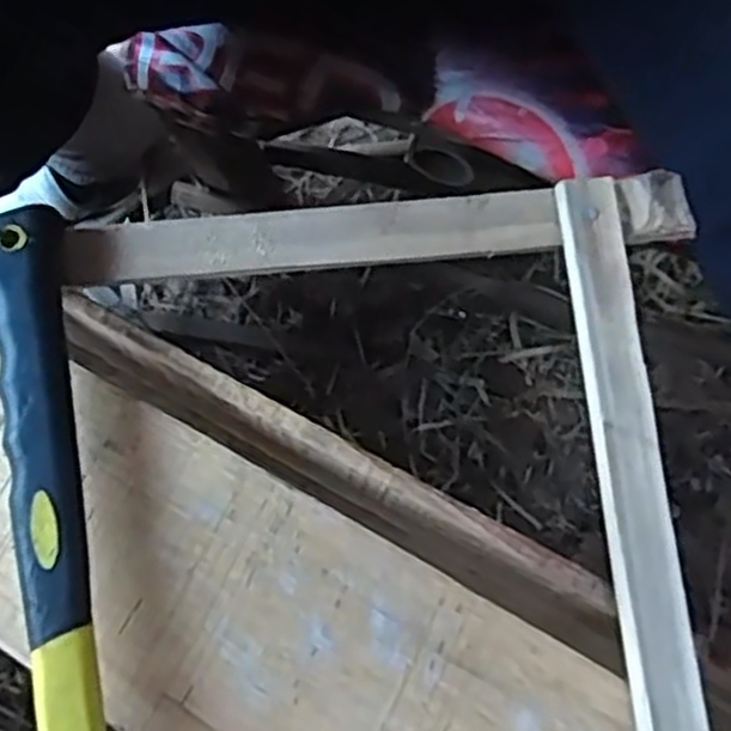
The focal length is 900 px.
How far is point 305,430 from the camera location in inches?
12.93

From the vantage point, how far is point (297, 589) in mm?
310

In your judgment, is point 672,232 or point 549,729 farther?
point 672,232

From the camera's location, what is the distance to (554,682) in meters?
0.303

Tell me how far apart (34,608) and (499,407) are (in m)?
0.456

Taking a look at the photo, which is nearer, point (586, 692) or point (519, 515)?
point (586, 692)

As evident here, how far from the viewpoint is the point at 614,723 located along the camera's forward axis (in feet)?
0.987

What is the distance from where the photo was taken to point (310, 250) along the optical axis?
330 millimetres

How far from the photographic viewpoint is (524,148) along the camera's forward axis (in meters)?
0.487

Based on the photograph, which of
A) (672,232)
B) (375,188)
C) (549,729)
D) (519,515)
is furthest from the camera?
(375,188)

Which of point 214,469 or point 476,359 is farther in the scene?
point 476,359

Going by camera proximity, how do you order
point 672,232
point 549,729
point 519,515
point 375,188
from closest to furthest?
point 549,729
point 672,232
point 519,515
point 375,188

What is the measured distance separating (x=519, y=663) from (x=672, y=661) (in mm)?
45

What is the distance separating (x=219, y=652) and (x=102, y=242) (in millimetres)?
147

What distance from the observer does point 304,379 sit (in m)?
0.709

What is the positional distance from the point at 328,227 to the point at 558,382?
1.339 ft

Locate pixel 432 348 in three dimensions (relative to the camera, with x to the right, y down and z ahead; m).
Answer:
(0.050, -0.015, 0.705)

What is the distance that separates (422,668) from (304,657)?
0.038 meters

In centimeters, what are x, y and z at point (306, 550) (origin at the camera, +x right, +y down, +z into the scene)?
(-2.0, 6.0, 31.3)

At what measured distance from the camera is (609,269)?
322 millimetres

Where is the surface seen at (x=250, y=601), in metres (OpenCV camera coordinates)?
(-0.039, 0.076, 0.309)

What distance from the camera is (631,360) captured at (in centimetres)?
31.5

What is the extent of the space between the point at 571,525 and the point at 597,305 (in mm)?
385
